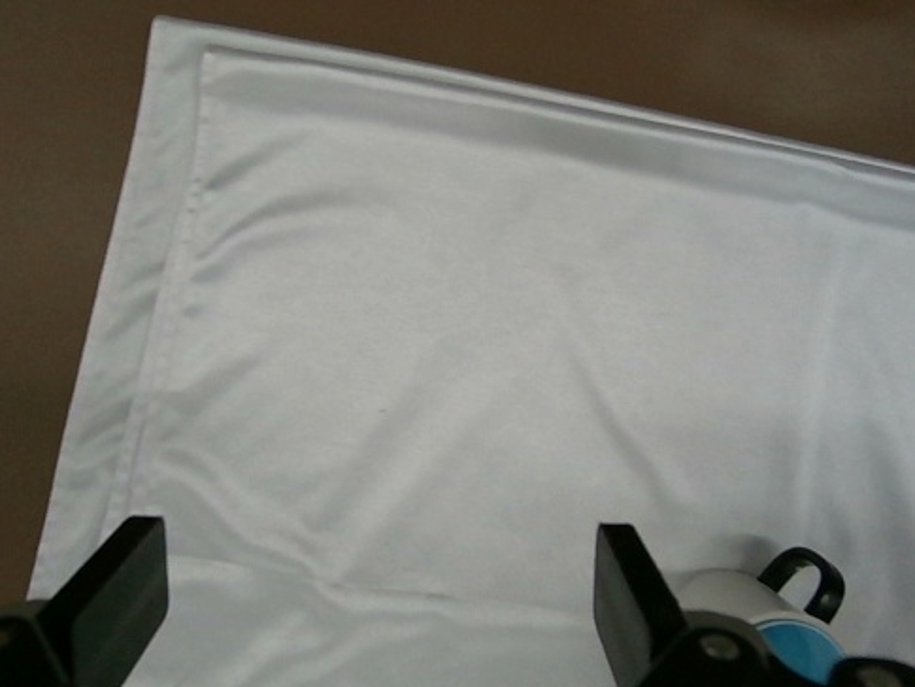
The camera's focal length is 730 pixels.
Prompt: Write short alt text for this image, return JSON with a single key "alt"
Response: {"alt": "White mug with a black handle and blue interior lying on a white cloth, seen between black gripper fingers"}

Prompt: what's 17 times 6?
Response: 17 times 6 is 102.

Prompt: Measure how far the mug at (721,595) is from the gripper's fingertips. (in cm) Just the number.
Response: 37.8

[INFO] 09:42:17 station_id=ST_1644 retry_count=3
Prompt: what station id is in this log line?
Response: The station id is ST_1644.

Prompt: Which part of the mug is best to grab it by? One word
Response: Handle

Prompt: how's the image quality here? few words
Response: Slightly soft, a bit dim

